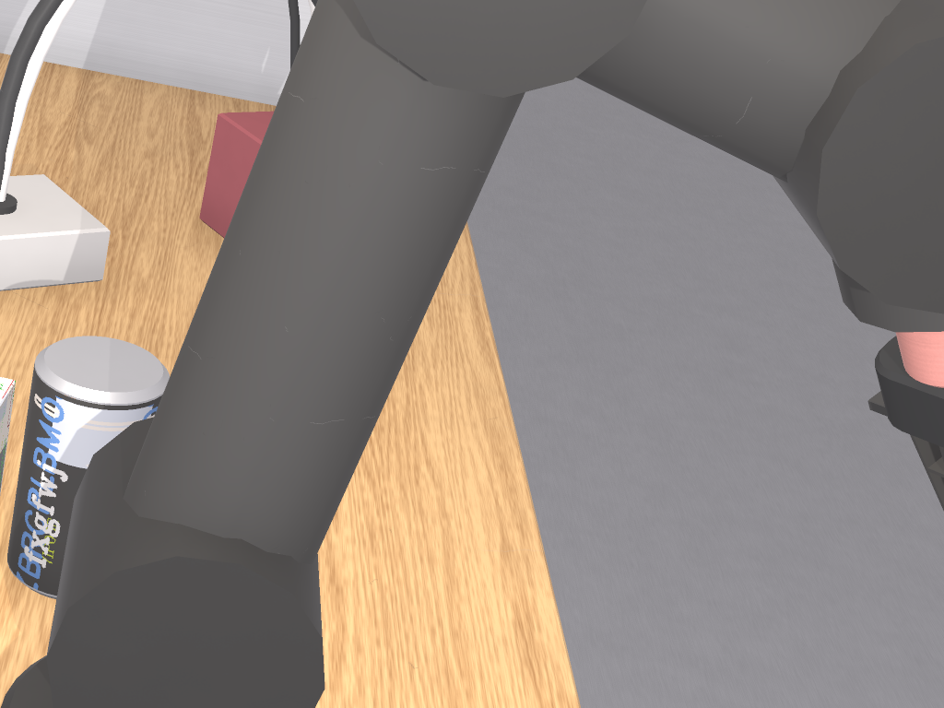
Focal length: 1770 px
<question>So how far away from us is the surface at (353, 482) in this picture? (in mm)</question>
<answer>1069</answer>
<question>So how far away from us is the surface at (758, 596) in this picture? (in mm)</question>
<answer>2672</answer>
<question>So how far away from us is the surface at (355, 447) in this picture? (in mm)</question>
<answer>695</answer>
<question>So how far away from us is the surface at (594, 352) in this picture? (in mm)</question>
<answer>3341</answer>
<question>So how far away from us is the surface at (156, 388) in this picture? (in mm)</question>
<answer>864</answer>
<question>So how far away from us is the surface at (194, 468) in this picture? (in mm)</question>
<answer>680</answer>
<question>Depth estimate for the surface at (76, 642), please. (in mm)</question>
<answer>680</answer>
